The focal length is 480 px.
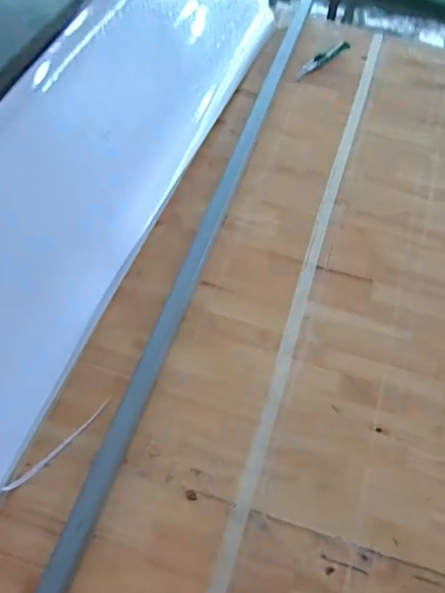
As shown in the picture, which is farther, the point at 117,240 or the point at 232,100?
the point at 232,100

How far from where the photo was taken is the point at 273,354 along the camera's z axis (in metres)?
0.773

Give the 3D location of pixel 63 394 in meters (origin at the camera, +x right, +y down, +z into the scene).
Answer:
(-0.235, 0.146, 0.718)

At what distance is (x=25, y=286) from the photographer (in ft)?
2.768

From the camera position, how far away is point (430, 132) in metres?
1.091

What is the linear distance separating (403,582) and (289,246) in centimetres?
56.1

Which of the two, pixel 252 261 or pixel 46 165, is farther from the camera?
pixel 46 165

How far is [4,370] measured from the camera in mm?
774

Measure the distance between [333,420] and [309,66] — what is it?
0.874 metres

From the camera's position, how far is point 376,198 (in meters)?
0.950

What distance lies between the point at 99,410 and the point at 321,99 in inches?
33.36

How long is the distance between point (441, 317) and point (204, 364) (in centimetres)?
41.7

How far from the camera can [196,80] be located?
1112 millimetres

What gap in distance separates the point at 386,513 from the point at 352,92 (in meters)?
0.923

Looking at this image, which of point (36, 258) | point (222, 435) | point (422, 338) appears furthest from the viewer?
point (36, 258)

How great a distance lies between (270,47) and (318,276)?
2.366ft

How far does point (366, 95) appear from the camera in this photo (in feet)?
3.684

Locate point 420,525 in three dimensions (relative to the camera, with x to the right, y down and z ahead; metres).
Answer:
(0.276, 0.318, 0.638)

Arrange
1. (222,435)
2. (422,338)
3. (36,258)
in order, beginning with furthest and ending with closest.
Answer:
(36,258) → (422,338) → (222,435)

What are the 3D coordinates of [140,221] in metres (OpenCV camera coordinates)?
(-0.155, -0.143, 0.932)

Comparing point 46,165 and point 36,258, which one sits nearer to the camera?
point 36,258

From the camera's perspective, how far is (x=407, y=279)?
856mm

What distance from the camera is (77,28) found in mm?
1126
